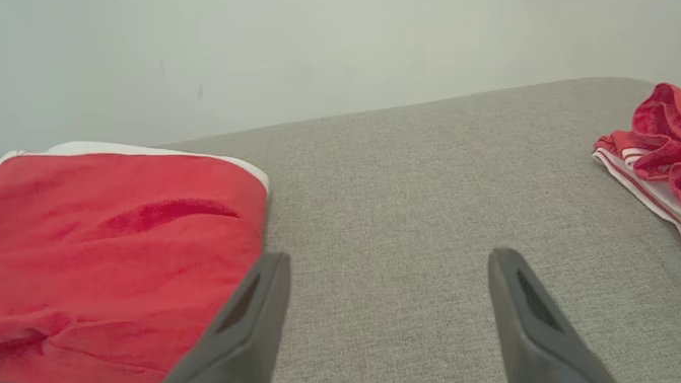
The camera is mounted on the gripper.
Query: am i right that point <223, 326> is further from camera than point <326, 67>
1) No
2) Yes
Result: 1)
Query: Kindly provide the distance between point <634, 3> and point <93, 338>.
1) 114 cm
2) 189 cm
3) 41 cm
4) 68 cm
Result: 4)
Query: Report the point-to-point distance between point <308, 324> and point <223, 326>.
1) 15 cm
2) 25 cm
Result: 1)
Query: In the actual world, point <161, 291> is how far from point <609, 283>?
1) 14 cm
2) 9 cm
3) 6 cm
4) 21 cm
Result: 4)
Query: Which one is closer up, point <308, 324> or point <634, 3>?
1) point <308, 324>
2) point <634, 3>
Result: 1)
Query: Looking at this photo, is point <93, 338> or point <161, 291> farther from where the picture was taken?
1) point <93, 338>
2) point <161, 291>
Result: 2)
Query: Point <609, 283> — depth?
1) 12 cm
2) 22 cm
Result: 2)
